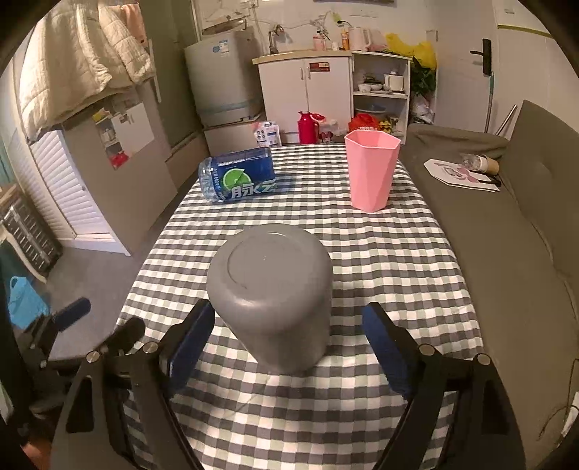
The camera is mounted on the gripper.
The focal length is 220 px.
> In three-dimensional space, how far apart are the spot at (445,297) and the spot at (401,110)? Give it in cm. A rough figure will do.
200 centimetres
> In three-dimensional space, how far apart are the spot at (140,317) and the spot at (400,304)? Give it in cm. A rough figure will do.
27 centimetres
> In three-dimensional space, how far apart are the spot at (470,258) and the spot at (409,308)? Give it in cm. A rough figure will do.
44 centimetres
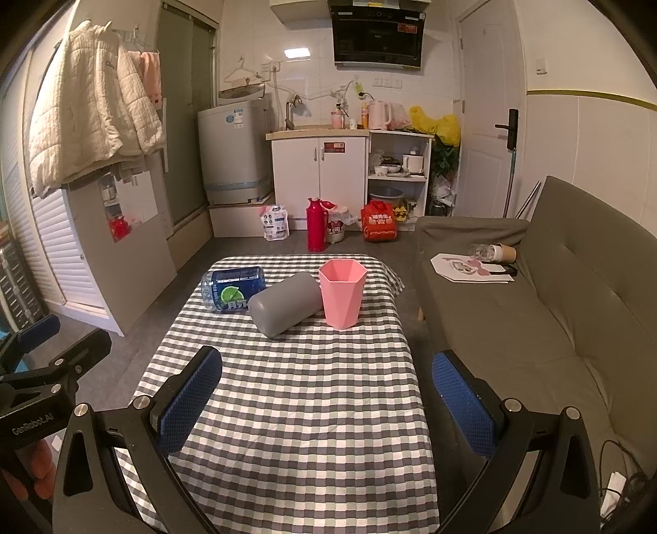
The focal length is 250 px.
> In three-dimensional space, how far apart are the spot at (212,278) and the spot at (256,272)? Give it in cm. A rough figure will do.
8 centimetres
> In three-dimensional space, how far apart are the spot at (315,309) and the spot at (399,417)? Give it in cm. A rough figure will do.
20 centimetres
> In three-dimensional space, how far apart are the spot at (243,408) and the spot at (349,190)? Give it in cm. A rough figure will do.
175 centimetres
